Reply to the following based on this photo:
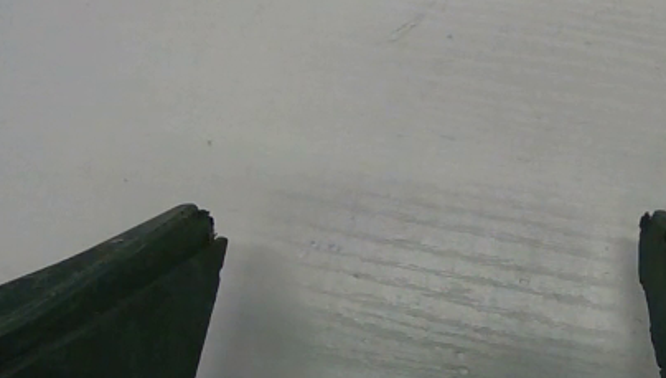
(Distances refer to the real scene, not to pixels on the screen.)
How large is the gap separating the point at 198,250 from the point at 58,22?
10.2 cm

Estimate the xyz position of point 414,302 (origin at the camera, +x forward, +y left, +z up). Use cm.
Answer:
(16.9, -2.0, -2.6)

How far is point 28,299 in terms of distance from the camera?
101 mm

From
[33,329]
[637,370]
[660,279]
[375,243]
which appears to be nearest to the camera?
[33,329]

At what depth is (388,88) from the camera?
0.603 ft

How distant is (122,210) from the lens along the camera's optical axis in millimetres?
193

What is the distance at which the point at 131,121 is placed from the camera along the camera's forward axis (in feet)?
0.652

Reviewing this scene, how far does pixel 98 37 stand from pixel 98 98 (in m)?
0.019

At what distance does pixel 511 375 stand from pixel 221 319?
0.229ft

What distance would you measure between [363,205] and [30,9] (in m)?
0.115

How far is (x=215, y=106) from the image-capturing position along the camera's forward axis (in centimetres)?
19.4

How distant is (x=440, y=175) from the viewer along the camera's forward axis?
0.175 meters

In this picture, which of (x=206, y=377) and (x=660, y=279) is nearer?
(x=660, y=279)

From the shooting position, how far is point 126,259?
0.117m

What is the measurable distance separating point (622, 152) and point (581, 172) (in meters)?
0.011

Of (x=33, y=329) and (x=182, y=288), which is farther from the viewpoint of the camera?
(x=182, y=288)

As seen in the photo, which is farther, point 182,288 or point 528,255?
point 528,255

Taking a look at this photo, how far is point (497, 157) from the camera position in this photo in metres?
0.172

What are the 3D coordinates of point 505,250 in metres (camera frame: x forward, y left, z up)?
(0.166, -0.041, -0.014)

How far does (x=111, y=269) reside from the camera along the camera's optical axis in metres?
0.113

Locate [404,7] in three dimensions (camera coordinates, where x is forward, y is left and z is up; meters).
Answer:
(0.189, -0.019, 0.049)

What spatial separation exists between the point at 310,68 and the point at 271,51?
12mm

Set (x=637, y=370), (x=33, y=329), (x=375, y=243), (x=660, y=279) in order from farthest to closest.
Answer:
(x=375, y=243)
(x=637, y=370)
(x=660, y=279)
(x=33, y=329)
